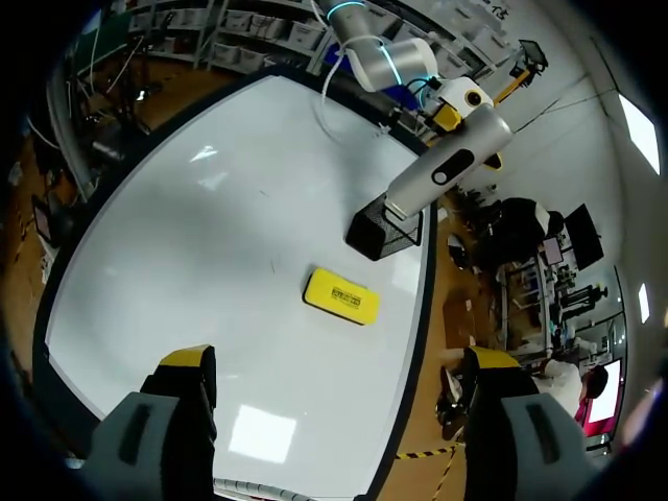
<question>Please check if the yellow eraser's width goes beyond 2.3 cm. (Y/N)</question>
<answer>Y</answer>
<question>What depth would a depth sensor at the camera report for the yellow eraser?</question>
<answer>29.7 cm, roughly.</answer>
